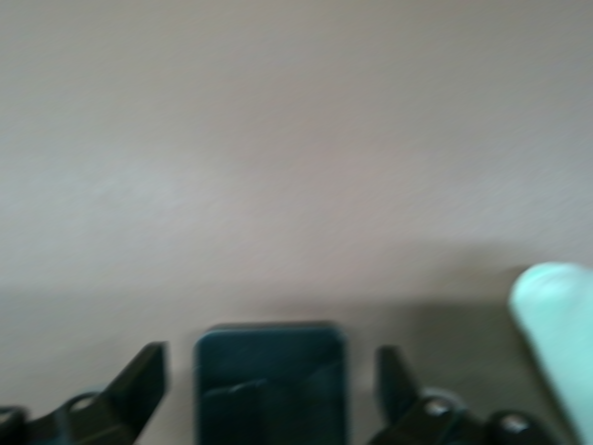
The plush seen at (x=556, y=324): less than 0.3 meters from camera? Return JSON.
{"estimate": true}
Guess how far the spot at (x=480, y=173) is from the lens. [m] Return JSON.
{"estimate_m": 0.196}
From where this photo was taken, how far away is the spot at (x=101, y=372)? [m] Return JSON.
{"estimate_m": 0.182}
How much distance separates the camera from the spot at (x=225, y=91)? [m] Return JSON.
{"estimate_m": 0.198}
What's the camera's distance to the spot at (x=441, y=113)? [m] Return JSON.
{"estimate_m": 0.199}
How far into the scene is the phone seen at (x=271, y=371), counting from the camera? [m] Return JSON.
{"estimate_m": 0.179}
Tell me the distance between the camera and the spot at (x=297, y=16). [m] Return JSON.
{"estimate_m": 0.204}
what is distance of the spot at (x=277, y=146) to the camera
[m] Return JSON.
{"estimate_m": 0.195}
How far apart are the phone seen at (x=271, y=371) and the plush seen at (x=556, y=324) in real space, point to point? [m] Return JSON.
{"estimate_m": 0.131}
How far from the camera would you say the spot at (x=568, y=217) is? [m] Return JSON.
{"estimate_m": 0.194}
